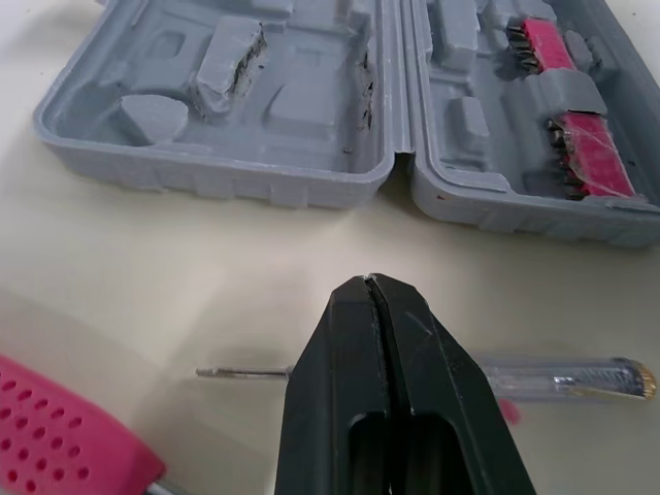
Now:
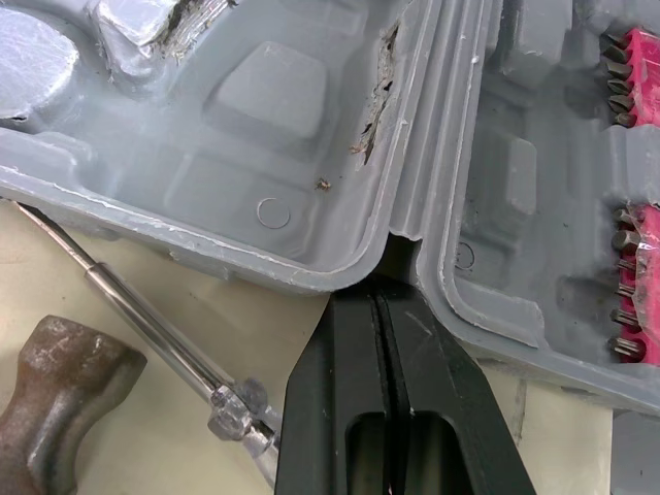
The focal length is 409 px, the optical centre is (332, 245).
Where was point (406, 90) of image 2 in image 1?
moved
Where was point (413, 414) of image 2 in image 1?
on the gripper
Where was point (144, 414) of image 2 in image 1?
out of view
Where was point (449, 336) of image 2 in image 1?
on the gripper
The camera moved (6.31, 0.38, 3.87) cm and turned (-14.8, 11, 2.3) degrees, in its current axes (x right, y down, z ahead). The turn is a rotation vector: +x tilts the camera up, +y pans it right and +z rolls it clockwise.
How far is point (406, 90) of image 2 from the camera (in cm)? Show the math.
In image 1: it moved, so can't triangulate
Depth: about 9.8 cm
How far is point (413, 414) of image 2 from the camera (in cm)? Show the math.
In image 1: it moves with the camera, so can't triangulate
Depth: about 5.6 cm
